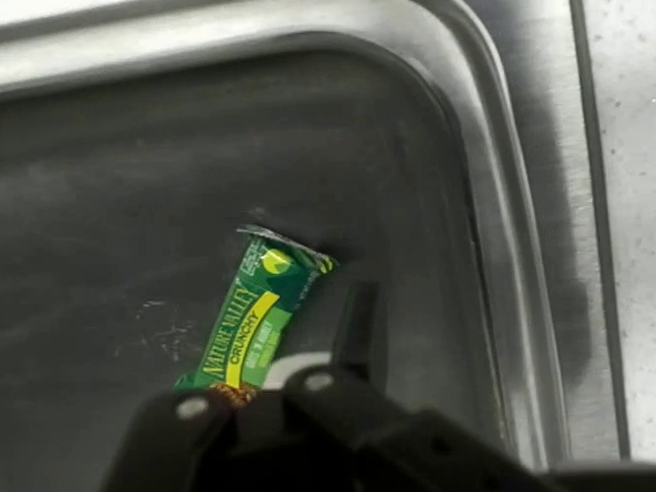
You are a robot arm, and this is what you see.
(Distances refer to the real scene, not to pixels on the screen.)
### What is the distance between point x=217, y=222 and point x=163, y=152, measured point to point?
Straight line: 4.7 centimetres.

### What is the distance between point x=295, y=106 and point x=30, y=346, measured point to point?
Straight line: 21.5 centimetres.

### What is the distance between point x=294, y=396 and point x=94, y=143, measured point to point?
Straight line: 32.3 centimetres.

### From this vantage point, how far off is point x=295, y=106?
I'd estimate 37.8 centimetres.

### What's farther from the viewpoint: point x=633, y=164 or point x=94, y=143?
Point x=94, y=143 is deeper.

### If I'm looking through this camera, how far away is point x=294, y=396?
11.3 centimetres or so.

